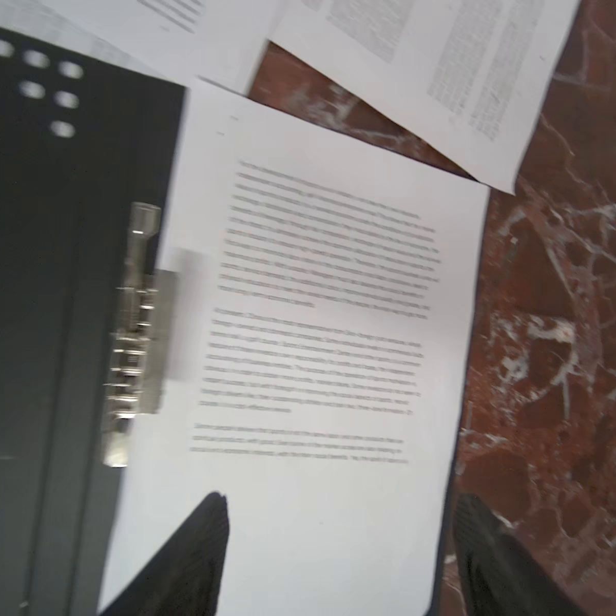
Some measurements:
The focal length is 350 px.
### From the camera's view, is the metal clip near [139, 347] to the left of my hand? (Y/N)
Y

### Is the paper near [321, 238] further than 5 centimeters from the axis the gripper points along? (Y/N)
N

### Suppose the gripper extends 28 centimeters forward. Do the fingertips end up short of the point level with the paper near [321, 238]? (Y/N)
N

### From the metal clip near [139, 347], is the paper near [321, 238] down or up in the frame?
up

